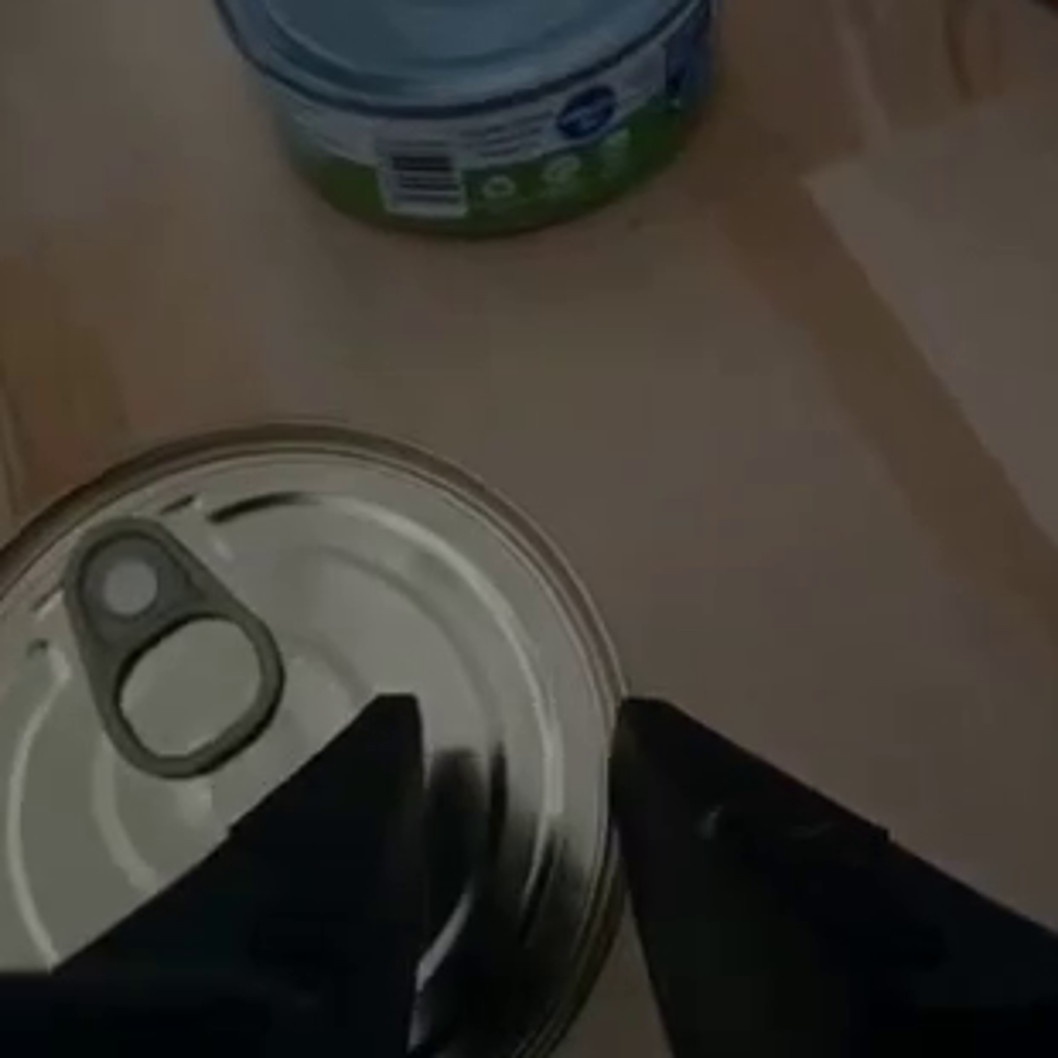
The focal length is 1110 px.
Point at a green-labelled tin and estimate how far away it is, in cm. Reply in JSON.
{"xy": [486, 63], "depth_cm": 16.2}
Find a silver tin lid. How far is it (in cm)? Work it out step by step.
Location: (404, 25)
Endpoints: (230, 27), (653, 27)
Span in pixels = 653 − 230 = 423 px
True span ≈ 6.5 cm
Distance = focal length × true span ÷ span in pixels = 1110 × 6.5 ÷ 423 = 17.1 cm
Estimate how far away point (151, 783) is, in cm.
12.5
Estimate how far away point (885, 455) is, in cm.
16.2
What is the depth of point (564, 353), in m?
0.18
